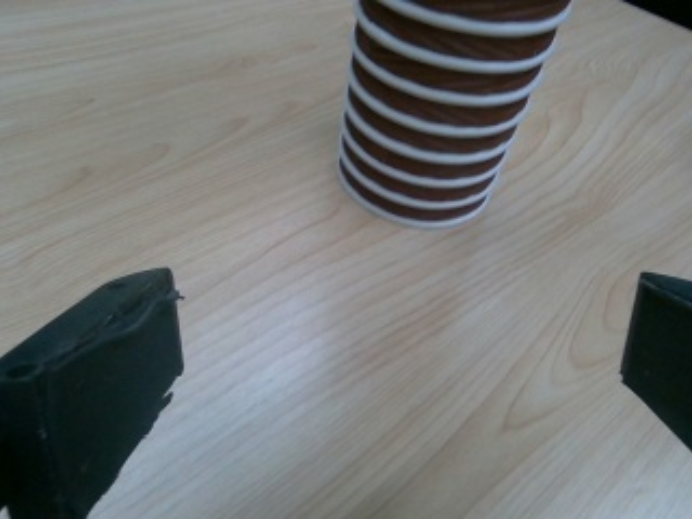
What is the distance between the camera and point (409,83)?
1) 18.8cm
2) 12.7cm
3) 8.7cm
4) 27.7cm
1
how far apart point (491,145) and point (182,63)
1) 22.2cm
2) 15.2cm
1
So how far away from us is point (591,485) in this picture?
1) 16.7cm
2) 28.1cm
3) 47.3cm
1
